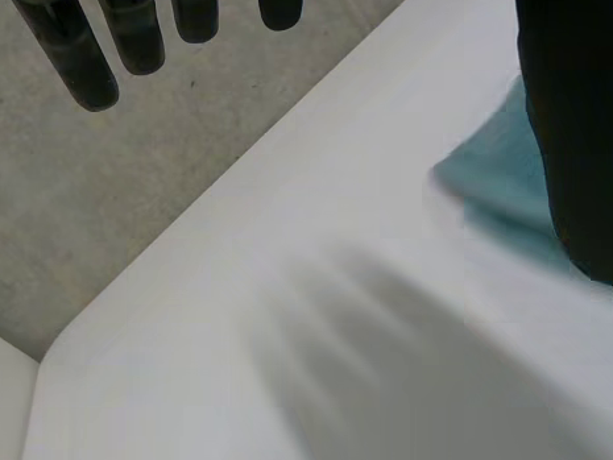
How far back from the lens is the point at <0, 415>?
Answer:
46.0cm.
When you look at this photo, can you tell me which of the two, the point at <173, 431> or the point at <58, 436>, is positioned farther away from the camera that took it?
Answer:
The point at <58, 436>.
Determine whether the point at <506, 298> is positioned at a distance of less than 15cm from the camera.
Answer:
Nope.
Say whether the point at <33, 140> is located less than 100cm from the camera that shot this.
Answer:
Yep.
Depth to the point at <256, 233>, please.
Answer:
43.9cm.
